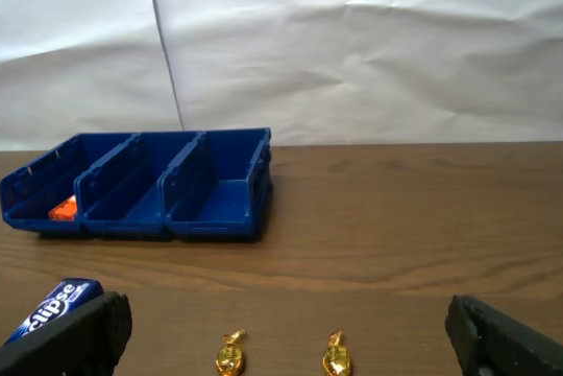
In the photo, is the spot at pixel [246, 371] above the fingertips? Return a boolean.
false
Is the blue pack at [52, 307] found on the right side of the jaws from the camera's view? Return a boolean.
false
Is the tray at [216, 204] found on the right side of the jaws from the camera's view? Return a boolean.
false
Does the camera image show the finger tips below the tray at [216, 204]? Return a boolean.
true
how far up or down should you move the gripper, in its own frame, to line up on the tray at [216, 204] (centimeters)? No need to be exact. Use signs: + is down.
16
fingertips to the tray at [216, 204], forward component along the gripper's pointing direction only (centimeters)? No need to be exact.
32
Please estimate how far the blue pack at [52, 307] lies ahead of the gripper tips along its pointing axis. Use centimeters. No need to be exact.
13
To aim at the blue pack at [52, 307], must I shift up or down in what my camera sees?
down
